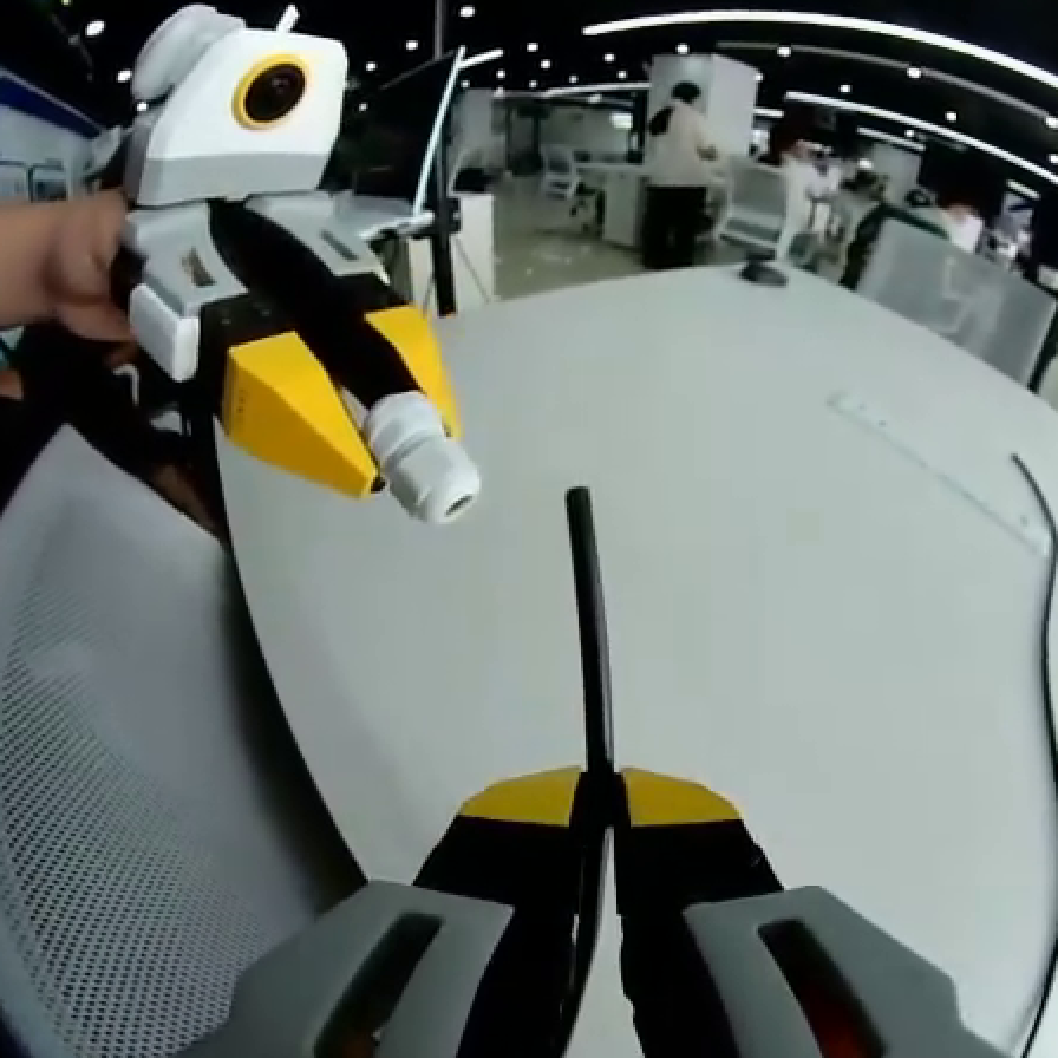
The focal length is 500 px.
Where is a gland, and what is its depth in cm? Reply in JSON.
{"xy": [430, 473], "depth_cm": 10.6}
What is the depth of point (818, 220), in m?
2.571
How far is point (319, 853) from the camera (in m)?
0.187
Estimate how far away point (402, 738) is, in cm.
23.2
